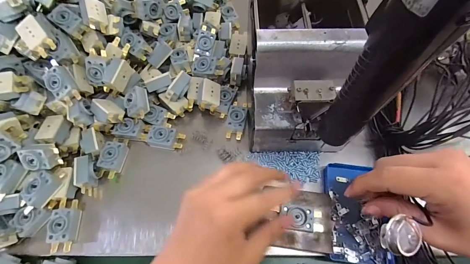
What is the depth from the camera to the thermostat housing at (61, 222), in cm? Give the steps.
Edges: (64, 198), (54, 253)
True span across the view ≈ 6.8 cm
Apparent span = √((64 - 54)² + (253 - 198)²) = 56 px
Focal length ≈ 250 px
Distance = focal length · true span / apparent span = 250 · 6.8 / 56 = 30.4 cm
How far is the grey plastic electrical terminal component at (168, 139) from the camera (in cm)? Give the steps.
Edges: (148, 132), (184, 138)
True span across the view ≈ 5.1 cm
Apparent span = √((184 - 148)² + (138 - 132)²) = 36 px
Distance = focal length · true span / apparent span = 250 · 5.1 / 36 = 35.4 cm
